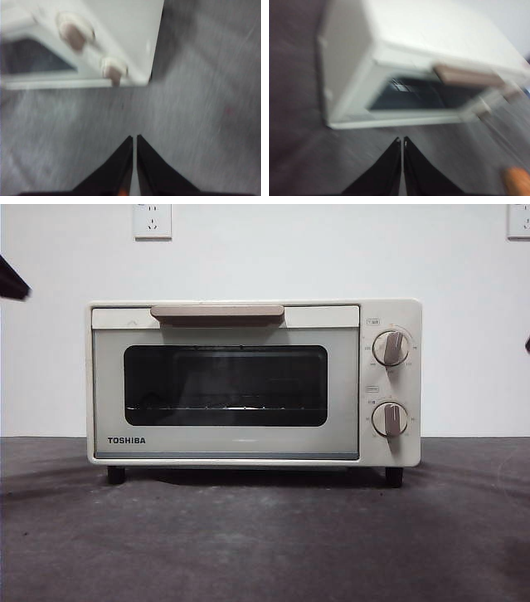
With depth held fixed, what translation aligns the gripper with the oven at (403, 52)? 0.0 centimeters left; 4.8 centimeters up.
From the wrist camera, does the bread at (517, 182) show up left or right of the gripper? Right.
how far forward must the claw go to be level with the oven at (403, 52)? Around 9.1 centimeters.
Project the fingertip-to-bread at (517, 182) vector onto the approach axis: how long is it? Around 22.6 centimeters.
